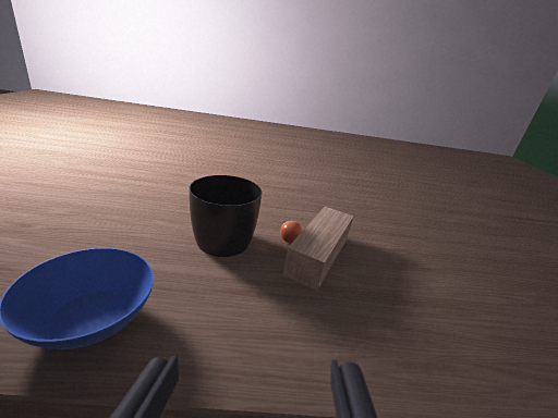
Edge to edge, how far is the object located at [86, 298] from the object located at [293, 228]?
roughly 188 mm
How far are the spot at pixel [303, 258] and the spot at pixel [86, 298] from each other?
roughly 228 mm
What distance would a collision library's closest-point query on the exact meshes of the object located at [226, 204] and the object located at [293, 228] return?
roughly 39 mm
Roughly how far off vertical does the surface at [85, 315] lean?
roughly 90 degrees
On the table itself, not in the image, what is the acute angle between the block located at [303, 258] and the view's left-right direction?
roughly 63 degrees
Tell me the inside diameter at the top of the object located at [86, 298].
roughly 110 mm
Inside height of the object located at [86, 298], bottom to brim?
roughly 37 mm
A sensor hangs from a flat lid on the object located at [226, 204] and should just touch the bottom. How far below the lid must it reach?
roughly 79 mm
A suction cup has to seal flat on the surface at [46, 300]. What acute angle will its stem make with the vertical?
roughly 49 degrees
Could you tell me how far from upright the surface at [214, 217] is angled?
roughly 2 degrees
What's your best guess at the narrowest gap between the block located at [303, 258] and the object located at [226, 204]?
roughly 57 mm
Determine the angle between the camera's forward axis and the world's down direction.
roughly 62 degrees
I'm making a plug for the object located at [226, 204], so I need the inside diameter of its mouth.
roughly 90 mm
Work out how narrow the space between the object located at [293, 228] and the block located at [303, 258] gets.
roughly 8 mm
